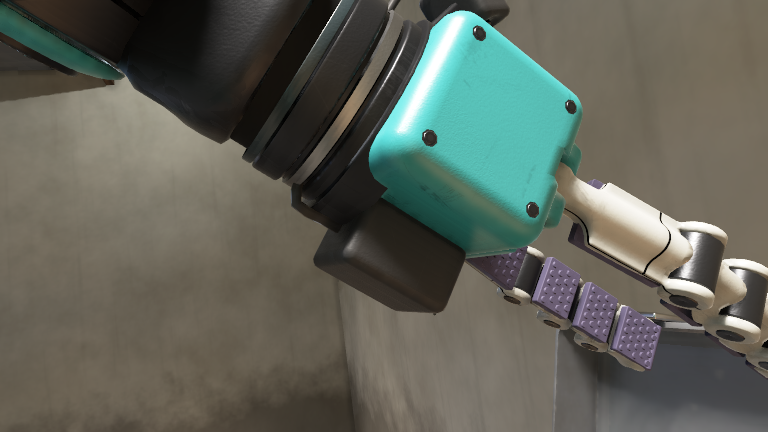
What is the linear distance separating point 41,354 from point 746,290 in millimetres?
3695

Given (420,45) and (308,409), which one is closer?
(420,45)

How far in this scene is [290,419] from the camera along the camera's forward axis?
339.1cm

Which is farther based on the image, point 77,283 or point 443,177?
point 77,283

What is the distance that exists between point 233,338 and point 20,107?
1948 mm

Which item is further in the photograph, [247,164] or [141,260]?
[247,164]

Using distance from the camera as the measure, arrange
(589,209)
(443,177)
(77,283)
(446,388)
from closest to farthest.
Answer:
1. (443,177)
2. (589,209)
3. (446,388)
4. (77,283)

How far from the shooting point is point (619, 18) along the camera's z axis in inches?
33.94

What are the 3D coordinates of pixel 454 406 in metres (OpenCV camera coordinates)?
(0.237, 0.640, 1.737)

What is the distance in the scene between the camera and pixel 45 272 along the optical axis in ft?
10.245

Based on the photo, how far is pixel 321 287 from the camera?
11.655ft

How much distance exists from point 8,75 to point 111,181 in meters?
0.886

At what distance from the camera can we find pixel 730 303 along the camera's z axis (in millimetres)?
160

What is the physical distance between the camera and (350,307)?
3247 millimetres

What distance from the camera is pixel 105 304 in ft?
10.457

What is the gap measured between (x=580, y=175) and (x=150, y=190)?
3008 millimetres

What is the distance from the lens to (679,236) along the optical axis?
15.5 cm

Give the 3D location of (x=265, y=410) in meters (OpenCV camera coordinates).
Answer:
(-0.769, 1.263, 3.357)

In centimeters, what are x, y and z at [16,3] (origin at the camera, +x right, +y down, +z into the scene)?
(-7.9, -4.5, 11.1)

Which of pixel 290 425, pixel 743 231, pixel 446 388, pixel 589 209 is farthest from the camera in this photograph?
pixel 290 425

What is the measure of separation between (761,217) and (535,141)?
68.9 cm

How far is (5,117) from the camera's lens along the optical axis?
3170 millimetres
